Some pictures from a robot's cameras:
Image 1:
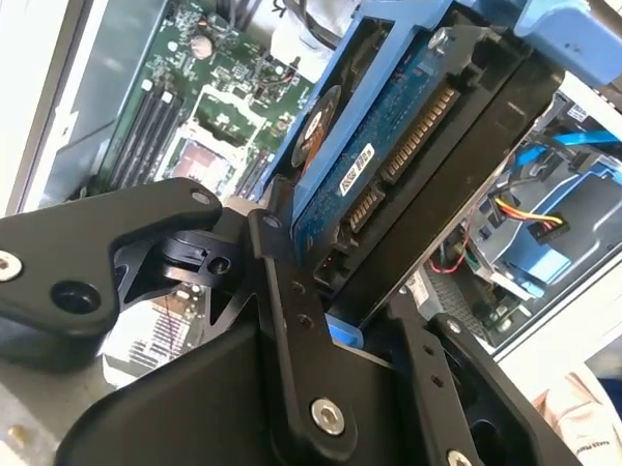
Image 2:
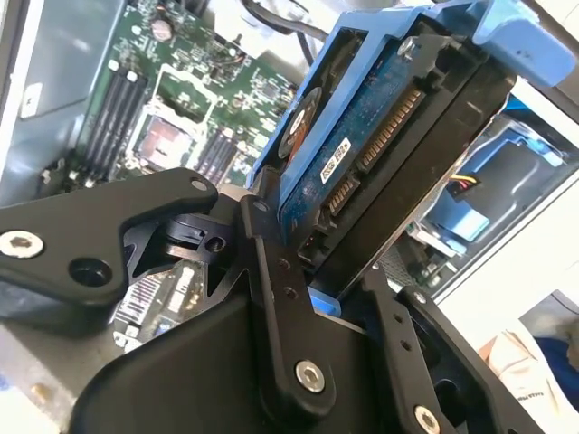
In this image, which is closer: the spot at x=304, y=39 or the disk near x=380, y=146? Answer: the disk near x=380, y=146
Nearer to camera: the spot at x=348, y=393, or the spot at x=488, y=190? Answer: The spot at x=348, y=393 is closest.
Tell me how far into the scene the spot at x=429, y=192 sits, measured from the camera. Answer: I'd estimate 0.092 m.
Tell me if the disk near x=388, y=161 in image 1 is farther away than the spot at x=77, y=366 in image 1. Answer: yes
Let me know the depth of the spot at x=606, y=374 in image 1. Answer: The camera is 1.014 m from the spot at x=606, y=374 in image 1.
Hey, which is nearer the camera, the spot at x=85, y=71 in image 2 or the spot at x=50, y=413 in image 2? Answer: It's the spot at x=50, y=413 in image 2.
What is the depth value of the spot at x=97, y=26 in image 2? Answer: Somewhere near 0.333 m.
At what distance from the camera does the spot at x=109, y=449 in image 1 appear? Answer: Around 0.052 m.
